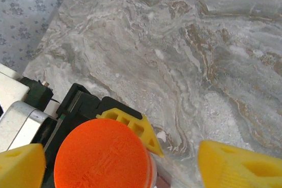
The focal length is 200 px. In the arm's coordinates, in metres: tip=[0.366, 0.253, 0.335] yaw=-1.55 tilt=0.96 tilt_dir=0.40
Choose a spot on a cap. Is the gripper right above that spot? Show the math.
Cap: pixel (100, 165)
Going straight down, the gripper lands at: (127, 152)
Gap right in the picture: about -0.013 m
Gap up in the picture: about -0.006 m
Picture right, in the arm's axes = (cos(yaw), sin(yaw)) = (cos(-1.55), sin(-1.55)) = (0.021, -1.000)
Picture up, in the arm's axes = (-sin(yaw), cos(yaw)) = (1.000, 0.021)
Move = gap right * picture right + gap up * picture up = -0.013 * (0.021, -1.000) + (-0.006) * (1.000, 0.021) = (-0.006, 0.013) m
Target = tip + move = (0.366, 0.253) + (-0.006, 0.013) = (0.360, 0.266) m
Distance to move = sqrt((-0.006)^2 + 0.013^2) = 0.014 m
Lined up (within 0.02 m)? 0.014 < 0.02, so yes
